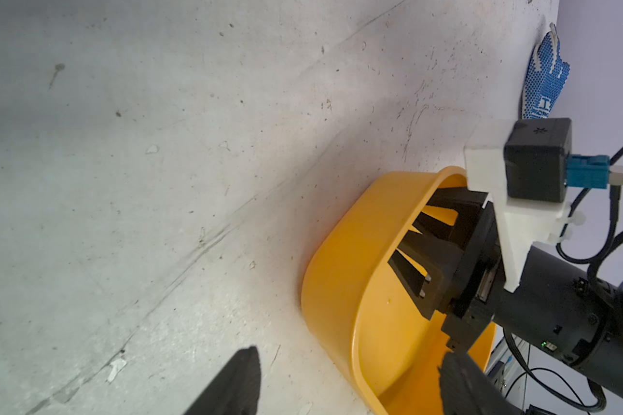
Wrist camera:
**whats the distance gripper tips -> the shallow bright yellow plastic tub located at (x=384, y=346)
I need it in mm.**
236

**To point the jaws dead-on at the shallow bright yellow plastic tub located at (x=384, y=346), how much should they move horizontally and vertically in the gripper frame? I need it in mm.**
right 27, then down 181

